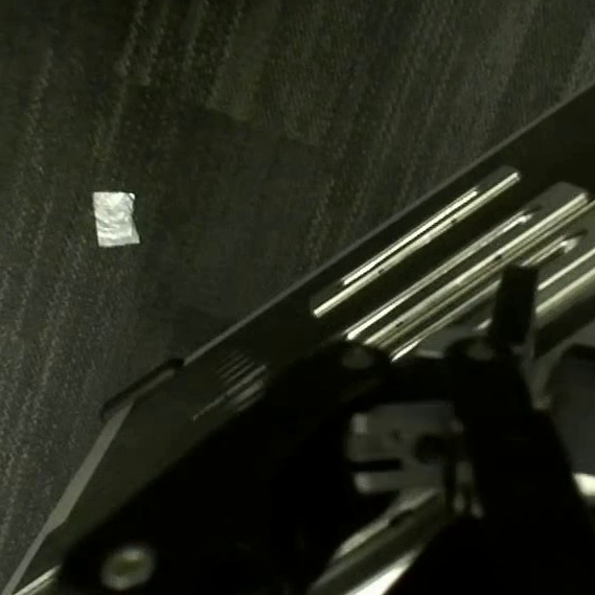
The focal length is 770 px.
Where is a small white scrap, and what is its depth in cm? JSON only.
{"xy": [115, 220], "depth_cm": 102.0}
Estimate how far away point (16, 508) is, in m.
1.084
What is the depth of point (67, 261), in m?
1.024
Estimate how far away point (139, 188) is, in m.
1.015
